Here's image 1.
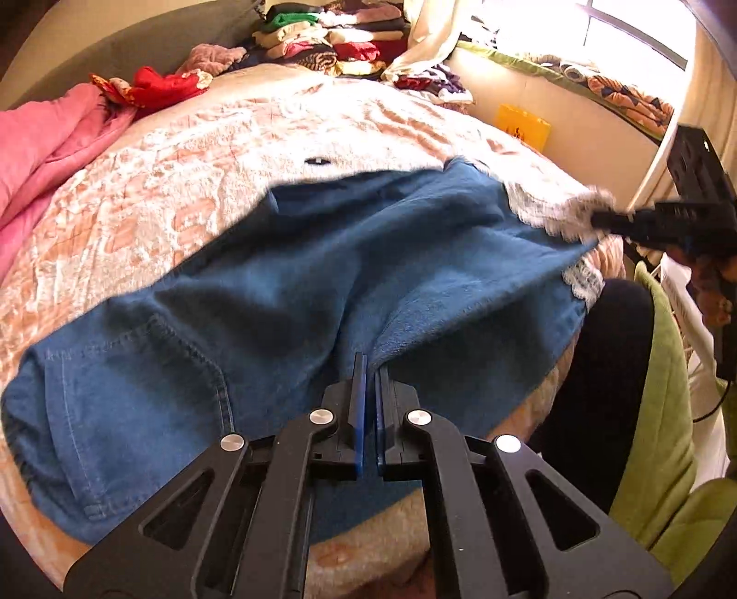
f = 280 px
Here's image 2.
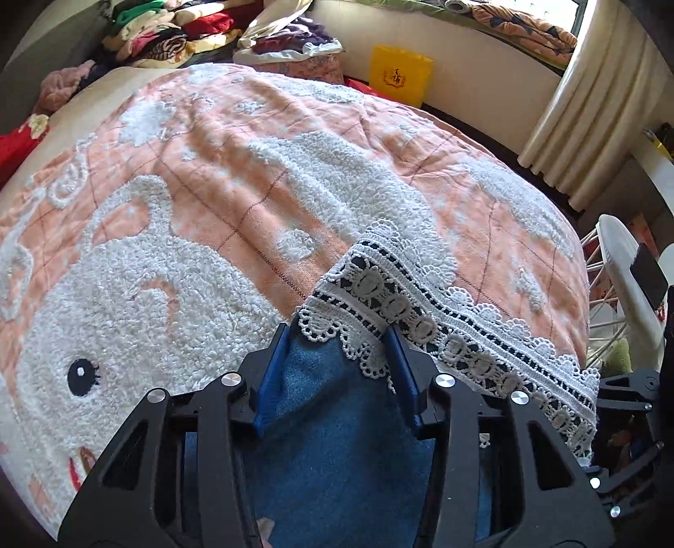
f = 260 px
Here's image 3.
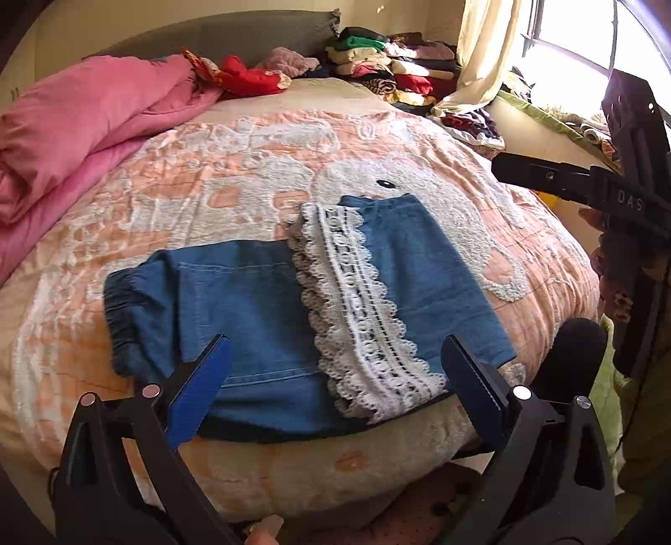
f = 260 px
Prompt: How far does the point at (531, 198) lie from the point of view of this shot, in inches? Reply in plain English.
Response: It's about 17.2 in away.

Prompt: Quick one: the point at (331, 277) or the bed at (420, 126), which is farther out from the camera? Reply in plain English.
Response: The bed at (420, 126) is more distant.

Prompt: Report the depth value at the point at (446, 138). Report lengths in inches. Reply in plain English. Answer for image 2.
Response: It's about 9.4 in away.

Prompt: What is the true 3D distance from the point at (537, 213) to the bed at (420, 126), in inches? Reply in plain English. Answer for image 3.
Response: I get 17.4 in.

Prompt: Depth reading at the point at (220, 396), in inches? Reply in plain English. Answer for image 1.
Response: It's roughly 4.9 in from the lens.

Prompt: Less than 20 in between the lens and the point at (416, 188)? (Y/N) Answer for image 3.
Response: Y

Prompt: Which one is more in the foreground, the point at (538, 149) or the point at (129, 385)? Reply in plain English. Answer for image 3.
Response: Pretty sure it's the point at (129, 385).

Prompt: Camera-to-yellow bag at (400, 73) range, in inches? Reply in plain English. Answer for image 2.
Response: The camera is 38.7 in from the yellow bag at (400, 73).

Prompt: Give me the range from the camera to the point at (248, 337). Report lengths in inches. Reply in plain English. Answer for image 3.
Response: I'd estimate 6.8 in.

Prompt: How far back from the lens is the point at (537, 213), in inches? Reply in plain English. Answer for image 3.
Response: The camera is 15.8 in from the point at (537, 213).

